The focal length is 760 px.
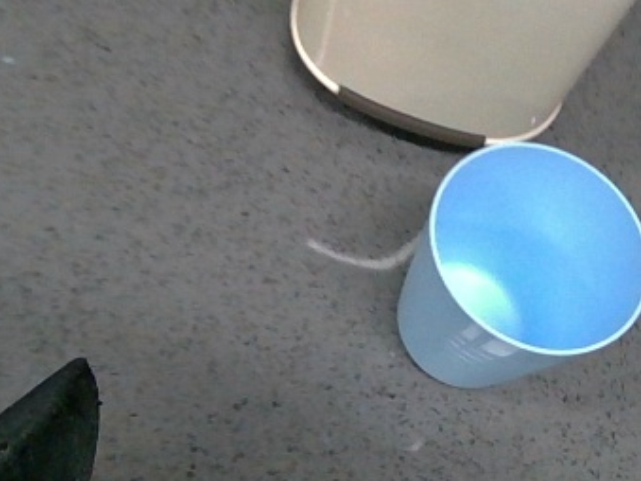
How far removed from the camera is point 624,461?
303mm

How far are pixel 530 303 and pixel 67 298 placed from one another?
18.5 centimetres

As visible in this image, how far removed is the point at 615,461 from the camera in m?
0.302

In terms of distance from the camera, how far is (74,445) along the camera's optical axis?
9.4cm

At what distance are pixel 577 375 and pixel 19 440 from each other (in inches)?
10.91

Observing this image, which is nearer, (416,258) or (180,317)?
(416,258)

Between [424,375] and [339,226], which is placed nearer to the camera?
[424,375]

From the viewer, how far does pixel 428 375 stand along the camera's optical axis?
0.999 ft

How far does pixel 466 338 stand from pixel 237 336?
0.315ft

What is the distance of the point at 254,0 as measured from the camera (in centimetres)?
38.0

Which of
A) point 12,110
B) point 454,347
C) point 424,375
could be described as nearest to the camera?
point 454,347

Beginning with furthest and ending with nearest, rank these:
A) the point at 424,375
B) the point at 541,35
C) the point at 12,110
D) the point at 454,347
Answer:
the point at 12,110 > the point at 424,375 > the point at 541,35 > the point at 454,347

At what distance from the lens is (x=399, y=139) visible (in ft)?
1.175

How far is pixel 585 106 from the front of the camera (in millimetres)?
390

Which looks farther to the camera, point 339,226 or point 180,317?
point 339,226

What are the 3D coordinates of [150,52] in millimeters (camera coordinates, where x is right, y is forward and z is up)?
(-79, 355, 88)

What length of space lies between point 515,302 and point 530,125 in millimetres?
82

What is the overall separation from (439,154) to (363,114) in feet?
0.133

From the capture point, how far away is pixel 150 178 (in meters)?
0.323

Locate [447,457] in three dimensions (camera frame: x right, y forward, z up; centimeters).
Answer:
(4.9, 29.1, -8.4)

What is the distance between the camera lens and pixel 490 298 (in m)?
0.323

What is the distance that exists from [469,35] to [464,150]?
3.24 inches

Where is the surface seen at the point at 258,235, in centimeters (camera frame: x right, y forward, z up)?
(-2.6, 32.0, 0.2)
